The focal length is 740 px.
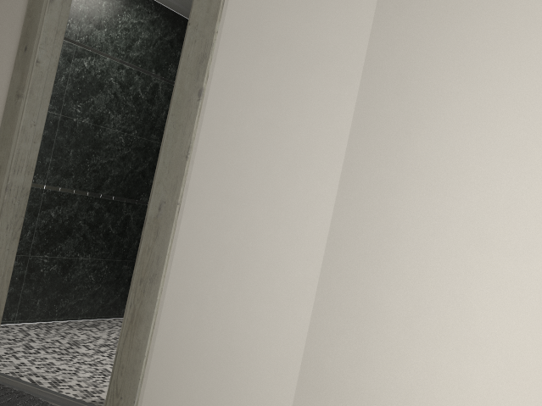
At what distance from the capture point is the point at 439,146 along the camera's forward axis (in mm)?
2875

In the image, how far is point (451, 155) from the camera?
9.30 feet

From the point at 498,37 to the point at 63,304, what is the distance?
15.4 ft

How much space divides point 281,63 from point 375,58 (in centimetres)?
46

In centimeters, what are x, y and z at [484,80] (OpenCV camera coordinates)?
(82, -48, 279)

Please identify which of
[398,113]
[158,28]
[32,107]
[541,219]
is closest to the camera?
[541,219]

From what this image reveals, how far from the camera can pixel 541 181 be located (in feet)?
8.48

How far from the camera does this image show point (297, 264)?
3.22m

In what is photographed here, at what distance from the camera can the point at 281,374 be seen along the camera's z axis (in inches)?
126

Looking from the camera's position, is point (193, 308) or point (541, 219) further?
point (193, 308)

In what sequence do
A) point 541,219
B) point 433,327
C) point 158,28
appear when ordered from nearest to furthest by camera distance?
point 541,219 → point 433,327 → point 158,28

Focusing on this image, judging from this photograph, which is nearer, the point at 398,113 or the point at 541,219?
the point at 541,219

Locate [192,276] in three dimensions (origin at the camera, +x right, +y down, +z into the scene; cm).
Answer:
(-35, 33, 347)

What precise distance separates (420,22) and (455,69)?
0.28 meters

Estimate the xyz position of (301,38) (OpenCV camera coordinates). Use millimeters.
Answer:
(140, -729, 3326)

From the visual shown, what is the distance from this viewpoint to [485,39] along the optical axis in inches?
111

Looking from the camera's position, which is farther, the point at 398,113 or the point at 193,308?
the point at 193,308

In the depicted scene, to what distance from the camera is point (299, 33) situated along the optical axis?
3.33 meters

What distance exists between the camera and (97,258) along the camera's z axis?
6.67 m

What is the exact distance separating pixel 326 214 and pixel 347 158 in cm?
26

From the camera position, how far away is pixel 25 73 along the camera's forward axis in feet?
14.5

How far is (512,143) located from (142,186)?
15.6ft

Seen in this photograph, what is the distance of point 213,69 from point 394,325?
1475 millimetres
